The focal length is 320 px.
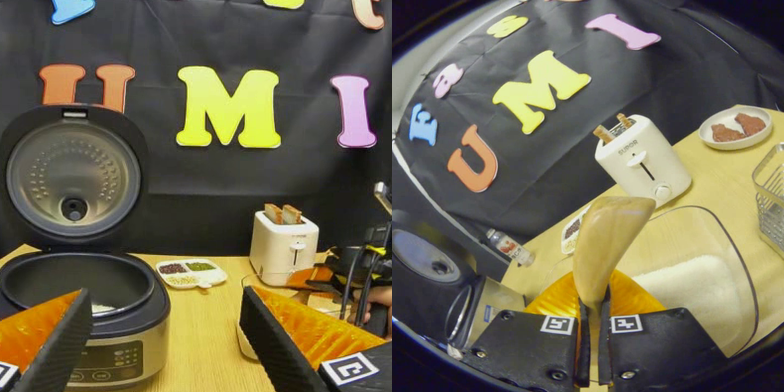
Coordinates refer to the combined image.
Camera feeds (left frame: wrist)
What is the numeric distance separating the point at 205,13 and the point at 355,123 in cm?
62.8

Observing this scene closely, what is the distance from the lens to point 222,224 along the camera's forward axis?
954 millimetres

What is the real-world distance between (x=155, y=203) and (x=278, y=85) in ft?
1.85

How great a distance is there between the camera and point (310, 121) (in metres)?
0.92

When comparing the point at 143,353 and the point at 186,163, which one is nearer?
the point at 143,353

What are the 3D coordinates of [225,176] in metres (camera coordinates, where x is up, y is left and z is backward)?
(0.065, -0.089, -0.936)

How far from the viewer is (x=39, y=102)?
33.09 inches

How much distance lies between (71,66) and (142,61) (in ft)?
0.73

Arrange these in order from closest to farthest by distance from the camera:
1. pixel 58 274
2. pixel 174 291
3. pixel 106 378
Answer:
1. pixel 106 378
2. pixel 58 274
3. pixel 174 291

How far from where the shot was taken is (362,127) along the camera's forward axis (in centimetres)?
90.1

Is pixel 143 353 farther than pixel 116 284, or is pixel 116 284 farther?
pixel 116 284

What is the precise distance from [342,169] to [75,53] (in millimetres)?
936

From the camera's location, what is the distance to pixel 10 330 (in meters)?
0.10

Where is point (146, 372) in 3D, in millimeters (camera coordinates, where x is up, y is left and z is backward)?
(-232, 51, -307)

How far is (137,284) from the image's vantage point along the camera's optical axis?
39.3 centimetres

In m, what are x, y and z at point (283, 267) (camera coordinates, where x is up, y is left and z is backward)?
(-0.175, -0.184, -0.640)

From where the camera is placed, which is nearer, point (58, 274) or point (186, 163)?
point (58, 274)

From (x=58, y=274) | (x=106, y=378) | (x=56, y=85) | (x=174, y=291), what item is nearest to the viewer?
(x=106, y=378)

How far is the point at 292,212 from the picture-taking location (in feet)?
2.35

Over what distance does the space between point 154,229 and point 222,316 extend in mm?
465

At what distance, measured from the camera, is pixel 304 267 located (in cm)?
63.9

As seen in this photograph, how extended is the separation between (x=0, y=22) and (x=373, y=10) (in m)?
1.36

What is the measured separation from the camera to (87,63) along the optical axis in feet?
2.78
